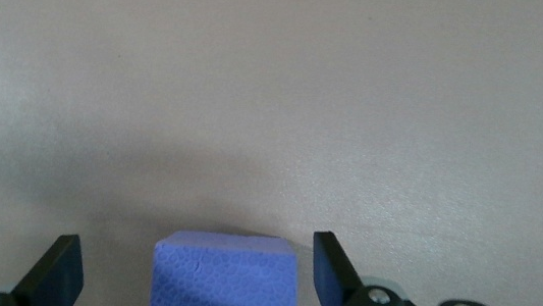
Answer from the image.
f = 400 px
| the purple block gripper-relative location | 9 millimetres right; 14 millimetres down; 11 millimetres back. |
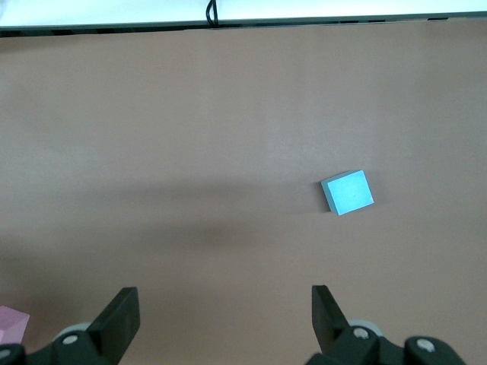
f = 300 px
| the light blue cube gripper-relative location | 182 millimetres right; 9 millimetres up; 323 millimetres forward. |
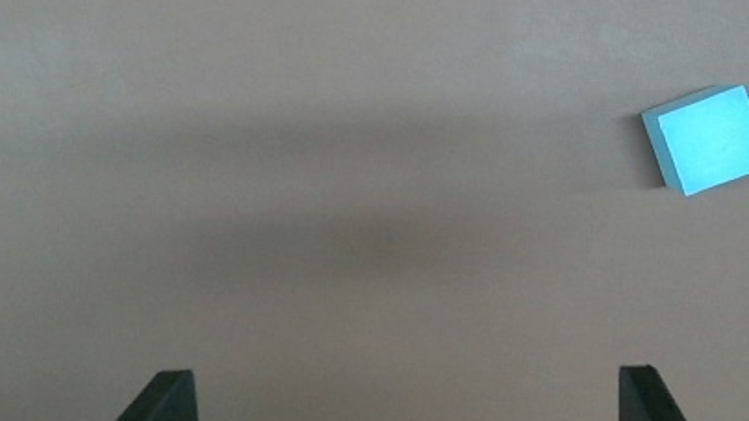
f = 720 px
| the light blue cube gripper-relative location | 182 millimetres right; 11 millimetres up; 323 millimetres forward. |
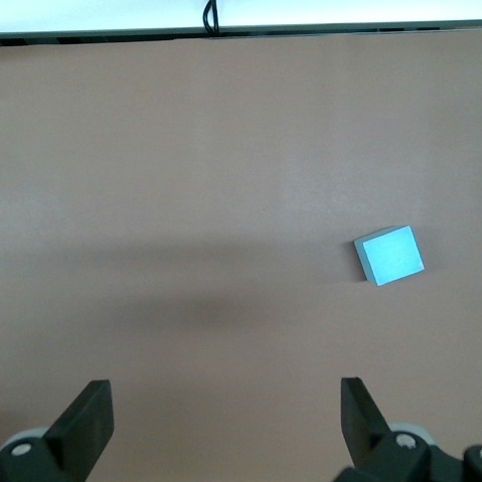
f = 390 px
| the light blue cube gripper-relative location | 182 millimetres right; 11 millimetres up; 323 millimetres forward. |
